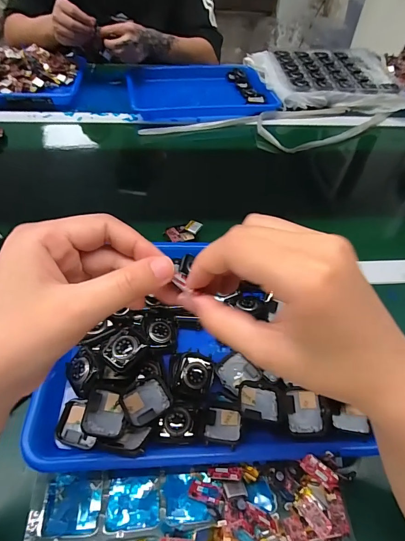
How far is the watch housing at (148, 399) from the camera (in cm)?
29.7
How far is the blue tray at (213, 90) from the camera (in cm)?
77.0
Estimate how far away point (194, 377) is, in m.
0.322
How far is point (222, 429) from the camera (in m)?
0.291
